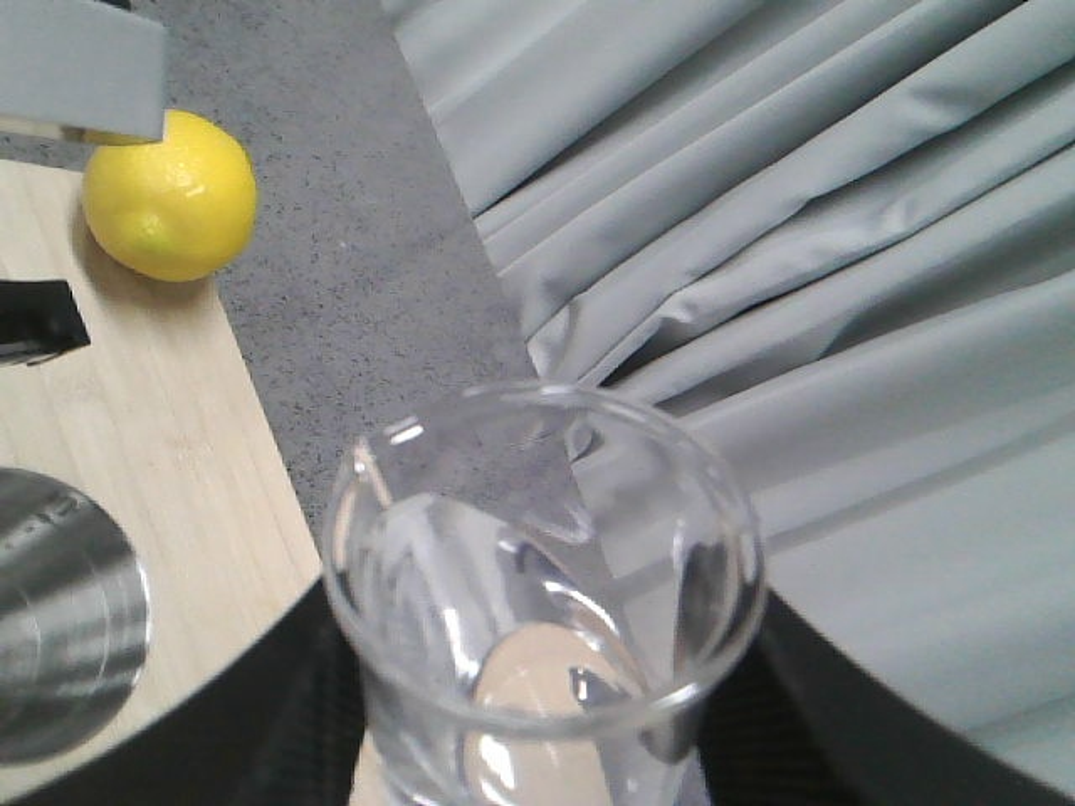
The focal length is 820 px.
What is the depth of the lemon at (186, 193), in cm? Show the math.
Physical size ≈ 6.8 cm
Edge pixels: (89, 231), (252, 168)
Size in the image = sqrt((252 - 89)^2 + (231 - 168)^2) = 175 px
Distance from the camera = focal length * physical size / size in the image = 820 * 6.8 / 175 = 31.9 cm
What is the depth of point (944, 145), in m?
0.57
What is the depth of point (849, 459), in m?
0.63
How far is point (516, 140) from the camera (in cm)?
70.2
